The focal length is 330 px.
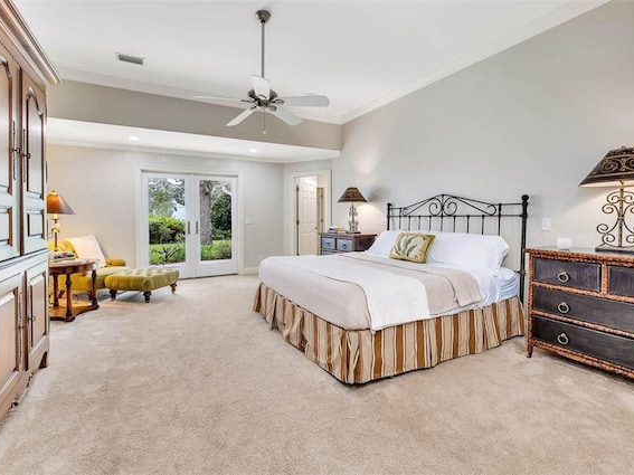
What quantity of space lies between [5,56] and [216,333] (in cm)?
266

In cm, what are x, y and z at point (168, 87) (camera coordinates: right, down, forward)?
(-202, -203, 450)

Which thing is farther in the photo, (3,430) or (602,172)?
(602,172)

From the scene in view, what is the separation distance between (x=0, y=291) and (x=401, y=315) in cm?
239

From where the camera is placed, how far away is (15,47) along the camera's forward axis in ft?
6.13

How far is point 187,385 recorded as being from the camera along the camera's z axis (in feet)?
7.78

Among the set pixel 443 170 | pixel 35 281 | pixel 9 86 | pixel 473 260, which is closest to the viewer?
pixel 9 86

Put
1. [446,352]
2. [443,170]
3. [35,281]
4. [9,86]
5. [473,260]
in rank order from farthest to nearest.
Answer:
[443,170], [473,260], [446,352], [35,281], [9,86]

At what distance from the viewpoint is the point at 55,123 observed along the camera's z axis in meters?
4.16

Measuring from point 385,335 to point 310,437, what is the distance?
899 mm

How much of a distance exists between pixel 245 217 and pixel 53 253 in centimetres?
340

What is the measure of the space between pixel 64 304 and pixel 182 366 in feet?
9.46

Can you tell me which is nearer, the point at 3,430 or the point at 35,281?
the point at 3,430

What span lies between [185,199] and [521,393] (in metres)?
5.96

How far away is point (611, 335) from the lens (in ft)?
7.73

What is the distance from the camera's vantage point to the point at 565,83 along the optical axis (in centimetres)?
307

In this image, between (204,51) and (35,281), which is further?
(204,51)

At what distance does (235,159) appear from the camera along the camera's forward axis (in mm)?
6730

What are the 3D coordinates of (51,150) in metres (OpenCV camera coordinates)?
(-4.15, -1.36, 5.14)

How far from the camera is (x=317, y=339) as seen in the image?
2.70 meters

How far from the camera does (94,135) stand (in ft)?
15.9

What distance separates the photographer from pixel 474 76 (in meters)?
3.83

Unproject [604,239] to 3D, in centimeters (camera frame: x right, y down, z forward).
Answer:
(238, 2, 283)
